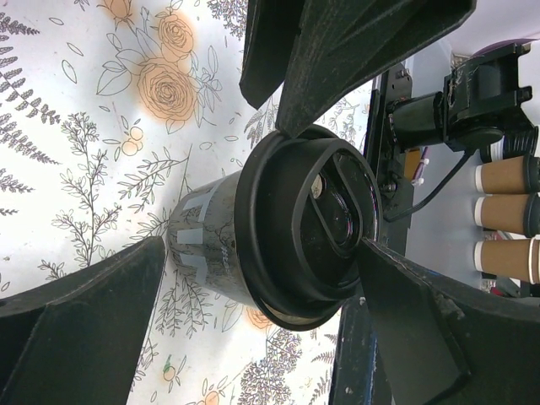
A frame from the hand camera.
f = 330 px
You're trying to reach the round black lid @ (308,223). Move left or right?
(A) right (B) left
(A)
